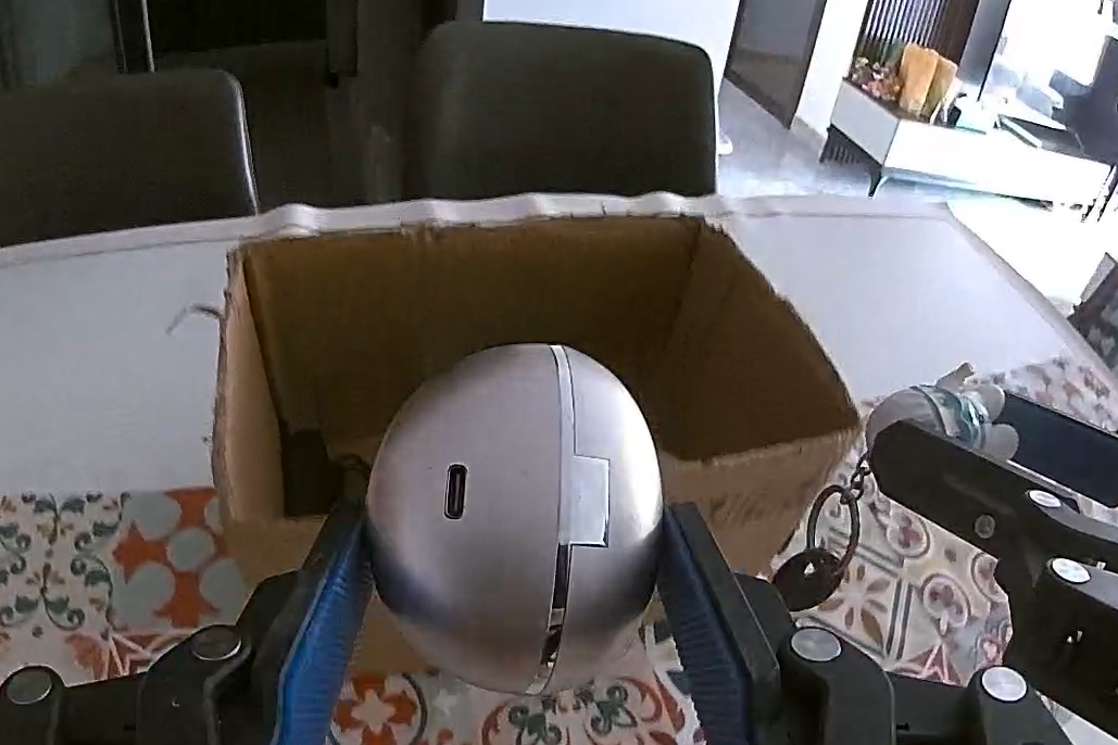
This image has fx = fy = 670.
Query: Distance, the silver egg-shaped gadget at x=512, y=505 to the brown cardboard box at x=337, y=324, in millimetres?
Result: 231 millimetres
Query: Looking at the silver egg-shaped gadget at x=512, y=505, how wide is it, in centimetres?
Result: 4.9 centimetres
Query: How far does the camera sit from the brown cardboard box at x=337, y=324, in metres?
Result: 0.312 metres
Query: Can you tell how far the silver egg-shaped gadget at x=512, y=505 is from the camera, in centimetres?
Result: 10.1 centimetres
